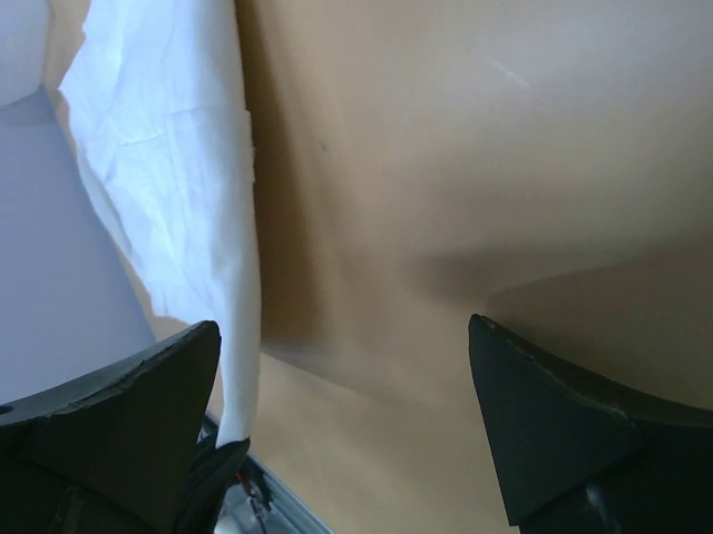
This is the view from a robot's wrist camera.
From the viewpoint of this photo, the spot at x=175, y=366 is 112mm away.
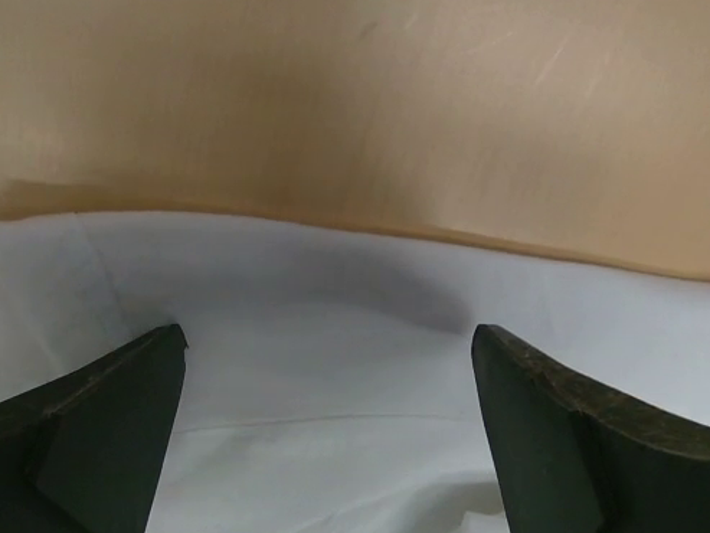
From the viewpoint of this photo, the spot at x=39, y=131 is 118mm away.
